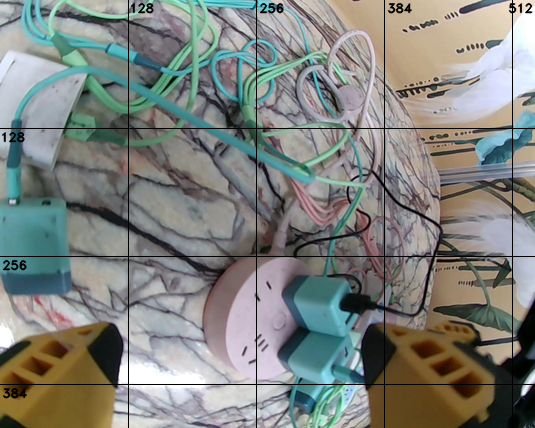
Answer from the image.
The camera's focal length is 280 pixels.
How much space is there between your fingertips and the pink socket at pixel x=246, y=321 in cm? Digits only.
9.0
